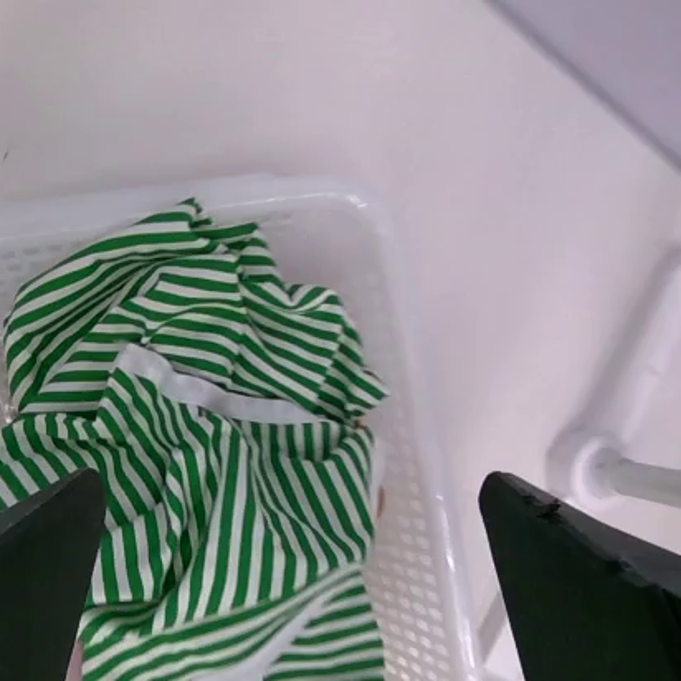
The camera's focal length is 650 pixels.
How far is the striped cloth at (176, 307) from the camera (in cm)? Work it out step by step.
Physical size ≈ 16.3 cm
Edge pixels: (14, 304), (346, 312)
Apparent size = √((346 − 14)² + (312 − 304)²) = 332 px
Distance = focal length × physical size / apparent size = 650 × 16.3 / 332 = 31.9 cm
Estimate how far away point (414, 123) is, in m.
0.442
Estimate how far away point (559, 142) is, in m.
0.474
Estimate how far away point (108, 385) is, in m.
0.291
